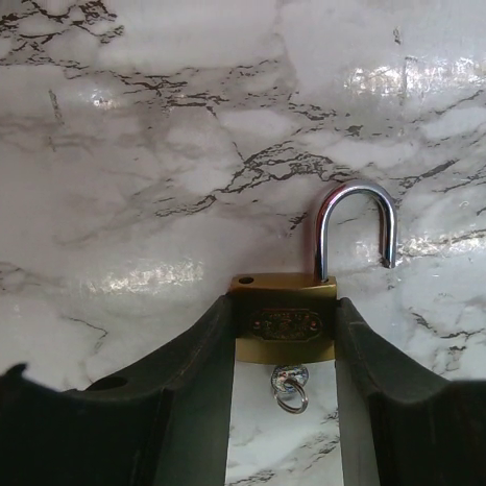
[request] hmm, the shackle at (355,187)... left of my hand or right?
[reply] right
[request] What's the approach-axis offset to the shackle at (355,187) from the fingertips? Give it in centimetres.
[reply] 2.7 cm
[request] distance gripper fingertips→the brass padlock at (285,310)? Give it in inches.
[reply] 0.3 in
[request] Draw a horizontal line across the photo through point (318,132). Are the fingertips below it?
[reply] yes
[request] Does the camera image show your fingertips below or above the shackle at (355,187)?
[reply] below
